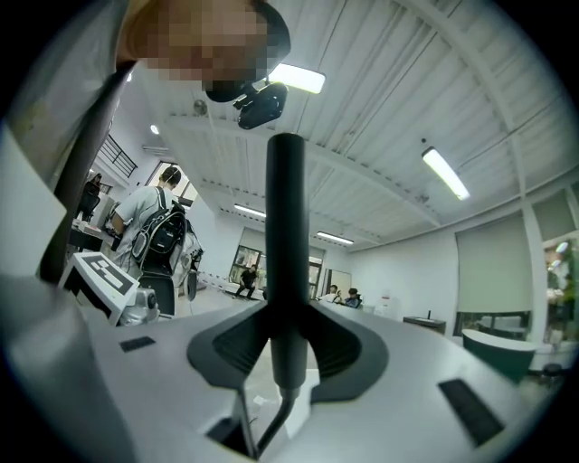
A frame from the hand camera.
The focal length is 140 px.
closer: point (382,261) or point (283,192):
point (283,192)
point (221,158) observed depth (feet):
7.5
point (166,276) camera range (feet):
2.4
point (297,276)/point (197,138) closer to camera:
point (297,276)
